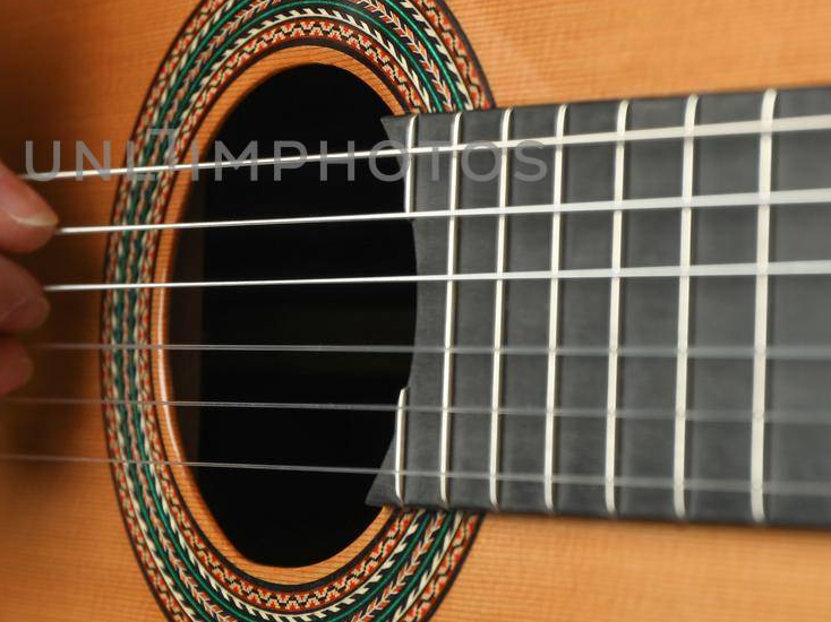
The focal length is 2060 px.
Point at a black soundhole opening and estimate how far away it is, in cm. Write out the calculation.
Position in the image: (291, 324)
Edges: (277, 562), (309, 67)
Span in pixels = sqrt((309 - 277)^2 + (562 - 67)^2) = 496 px
Physical span: about 8.9 cm
Depth = focal length * physical span / span in pixels = 2060 * 8.9 / 496 = 37.0 cm
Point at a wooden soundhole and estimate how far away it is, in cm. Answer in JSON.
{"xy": [232, 347], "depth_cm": 35.0}
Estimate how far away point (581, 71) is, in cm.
29.8
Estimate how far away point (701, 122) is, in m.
0.278
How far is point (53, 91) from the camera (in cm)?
39.2
